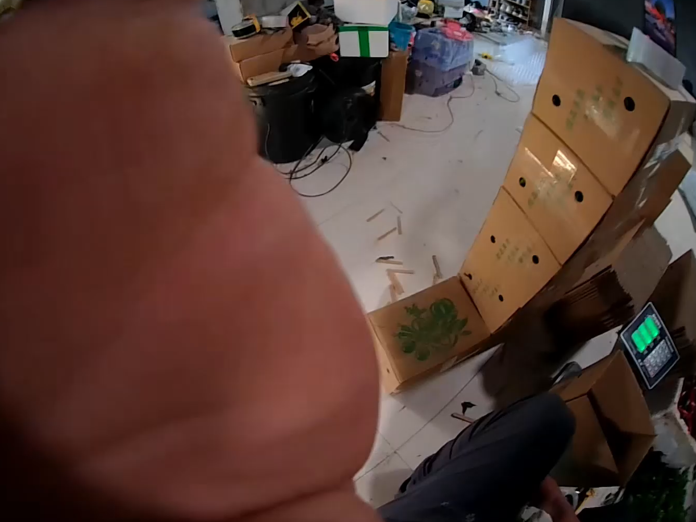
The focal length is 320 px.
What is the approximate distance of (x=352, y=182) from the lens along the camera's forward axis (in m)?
1.312

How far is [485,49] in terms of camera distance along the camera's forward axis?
210.5cm

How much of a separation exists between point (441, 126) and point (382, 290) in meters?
1.019

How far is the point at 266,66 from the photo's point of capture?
3.427ft

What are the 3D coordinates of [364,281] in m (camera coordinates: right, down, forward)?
(0.054, 0.067, 1.067)

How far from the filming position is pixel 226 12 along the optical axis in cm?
105.5

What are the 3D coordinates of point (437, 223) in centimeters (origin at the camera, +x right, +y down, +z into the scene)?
(34.6, -14.0, 118.9)

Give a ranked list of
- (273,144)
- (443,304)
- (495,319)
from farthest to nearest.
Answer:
(273,144)
(443,304)
(495,319)

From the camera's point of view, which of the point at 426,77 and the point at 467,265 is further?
the point at 426,77

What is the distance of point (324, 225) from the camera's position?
48.16 inches

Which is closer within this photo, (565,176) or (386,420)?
(565,176)

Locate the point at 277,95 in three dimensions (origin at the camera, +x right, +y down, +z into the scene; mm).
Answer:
(-259, -657, 1122)

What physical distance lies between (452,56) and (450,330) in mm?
1490

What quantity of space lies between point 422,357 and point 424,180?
0.826 meters

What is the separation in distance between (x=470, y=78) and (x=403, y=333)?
1836 mm

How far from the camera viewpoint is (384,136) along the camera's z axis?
1478 mm

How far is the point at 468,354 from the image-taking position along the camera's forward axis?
0.826m

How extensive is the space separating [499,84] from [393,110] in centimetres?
96.3

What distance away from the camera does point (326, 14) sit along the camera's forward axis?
1.041m

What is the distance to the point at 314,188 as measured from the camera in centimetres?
128.9

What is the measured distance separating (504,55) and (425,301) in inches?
99.45

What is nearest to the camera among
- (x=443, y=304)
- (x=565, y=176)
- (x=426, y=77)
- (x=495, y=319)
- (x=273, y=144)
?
(x=565, y=176)
